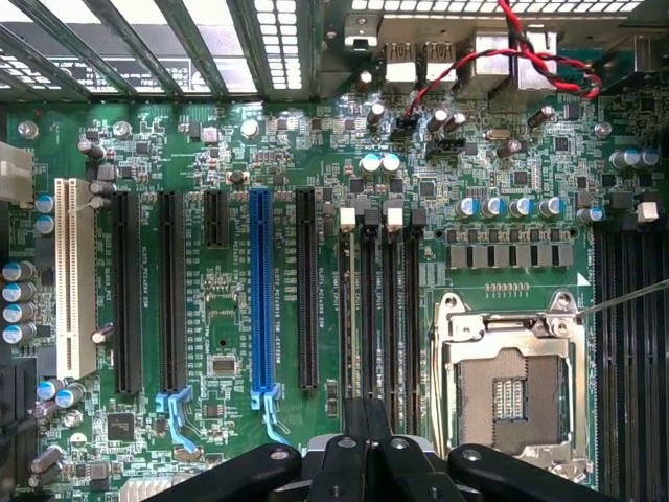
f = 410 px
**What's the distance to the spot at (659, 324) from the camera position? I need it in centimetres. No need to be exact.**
Its depth is about 20 cm.

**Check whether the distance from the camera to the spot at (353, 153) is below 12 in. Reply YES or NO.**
YES.

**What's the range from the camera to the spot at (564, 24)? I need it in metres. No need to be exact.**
Close to 0.17 m.

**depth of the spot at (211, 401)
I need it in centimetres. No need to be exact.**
The spot at (211, 401) sits about 19 cm away.

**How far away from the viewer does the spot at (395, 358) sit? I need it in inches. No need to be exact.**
Approximately 8 in.

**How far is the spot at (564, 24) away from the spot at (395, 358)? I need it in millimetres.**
159 mm or so.

